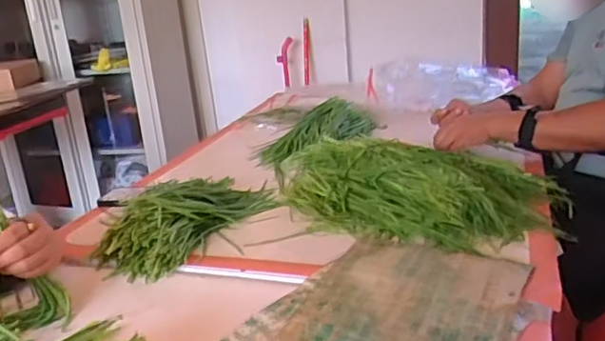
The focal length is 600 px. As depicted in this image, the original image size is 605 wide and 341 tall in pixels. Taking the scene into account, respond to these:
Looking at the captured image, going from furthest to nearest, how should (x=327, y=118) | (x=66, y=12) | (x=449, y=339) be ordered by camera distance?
(x=66, y=12) > (x=327, y=118) > (x=449, y=339)

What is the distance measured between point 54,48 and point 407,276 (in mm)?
2138

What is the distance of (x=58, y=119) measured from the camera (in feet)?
8.414

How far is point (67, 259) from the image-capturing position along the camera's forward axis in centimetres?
88.9

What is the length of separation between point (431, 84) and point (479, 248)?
2.803 ft

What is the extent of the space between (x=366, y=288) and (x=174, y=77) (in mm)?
2096

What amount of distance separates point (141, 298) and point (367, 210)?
0.359 meters

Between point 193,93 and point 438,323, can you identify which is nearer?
point 438,323

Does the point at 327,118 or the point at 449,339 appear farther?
the point at 327,118

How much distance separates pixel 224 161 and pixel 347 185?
1.342 feet

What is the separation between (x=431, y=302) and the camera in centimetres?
69.3

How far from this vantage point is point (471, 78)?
1661 mm

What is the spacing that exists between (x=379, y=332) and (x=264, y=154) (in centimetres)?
69.7

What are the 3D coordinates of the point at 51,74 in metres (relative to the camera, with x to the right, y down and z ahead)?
(-1.038, -0.396, 2.471)

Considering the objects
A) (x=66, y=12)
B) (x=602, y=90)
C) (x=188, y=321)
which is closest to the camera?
(x=188, y=321)

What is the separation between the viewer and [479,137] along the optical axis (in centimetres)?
114.0

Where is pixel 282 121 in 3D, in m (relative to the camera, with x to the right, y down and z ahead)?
(-0.053, -0.126, 1.535)

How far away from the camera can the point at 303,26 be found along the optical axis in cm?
258.4

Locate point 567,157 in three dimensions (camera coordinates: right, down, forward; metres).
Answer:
(0.518, -0.025, 1.165)

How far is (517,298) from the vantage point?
27.13 inches

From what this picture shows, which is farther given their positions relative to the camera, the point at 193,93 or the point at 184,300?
the point at 193,93

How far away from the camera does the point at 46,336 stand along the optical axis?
0.718 meters

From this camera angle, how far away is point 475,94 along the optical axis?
1645 millimetres
